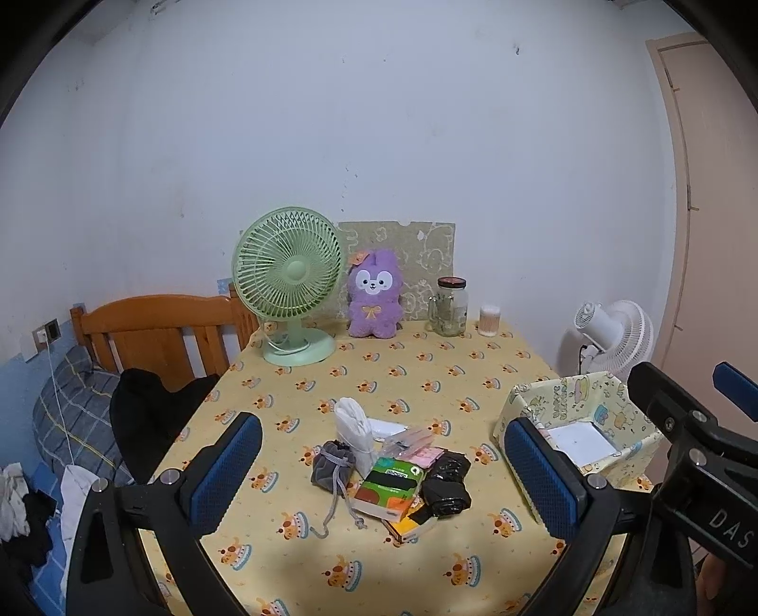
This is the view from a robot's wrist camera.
(1) For the empty paper-wrapped box at [575, 429] to end up at the purple plush rabbit, does it shift right or left?
Solution: left
(2) To get to the empty paper-wrapped box at [575, 429], must the white folded cloth at [355, 429] move right or left in the picture?
Solution: right
(3) Horizontally in the image, is the empty paper-wrapped box at [575, 429] on the left or the right of the green desk fan?
Solution: right
(4) Relative to the empty paper-wrapped box at [575, 429], which way is the pink packet in the photo: right or left?
Solution: left
